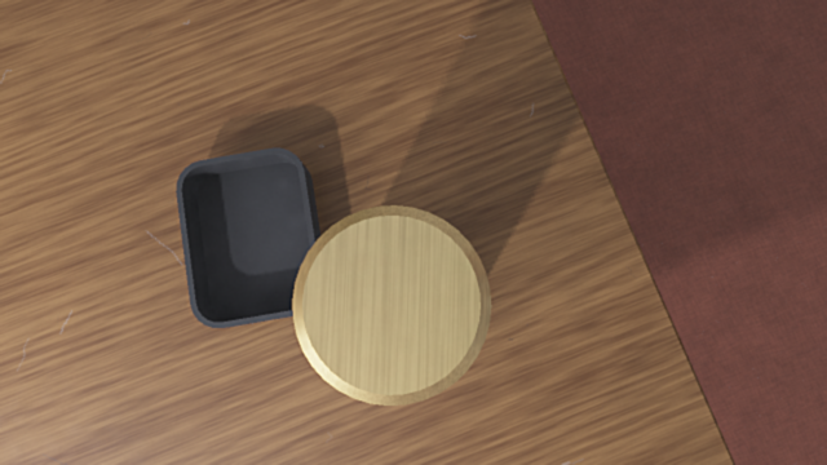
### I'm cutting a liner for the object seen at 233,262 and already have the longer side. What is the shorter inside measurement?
Roughly 60 mm

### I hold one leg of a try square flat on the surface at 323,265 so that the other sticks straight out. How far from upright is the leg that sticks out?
Roughly 0 degrees

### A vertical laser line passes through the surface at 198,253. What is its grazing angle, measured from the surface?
Roughly 1 degree

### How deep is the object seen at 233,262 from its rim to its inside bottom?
Roughly 20 mm

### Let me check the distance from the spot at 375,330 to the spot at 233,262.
Roughly 149 mm

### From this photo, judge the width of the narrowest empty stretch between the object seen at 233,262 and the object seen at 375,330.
Roughly 7 mm

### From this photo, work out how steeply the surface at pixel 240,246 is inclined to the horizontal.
Roughly 0 degrees

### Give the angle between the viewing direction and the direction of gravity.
Roughly 7 degrees

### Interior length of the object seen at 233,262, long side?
Roughly 80 mm

